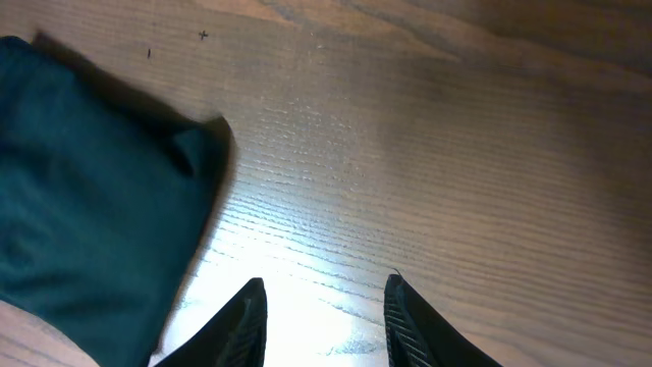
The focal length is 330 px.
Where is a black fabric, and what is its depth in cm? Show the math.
Pixel: (107, 178)
Opposite edges: (28, 311), (113, 107)
Span in the image = sqrt((113 - 28)^2 + (311 - 107)^2) = 221 px
True span ≈ 15.1 cm
Distance from the camera = focal length * true span / span in the image = 330 * 15.1 / 221 = 22.5 cm
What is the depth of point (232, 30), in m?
0.208
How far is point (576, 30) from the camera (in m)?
0.195
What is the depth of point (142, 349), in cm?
22.2
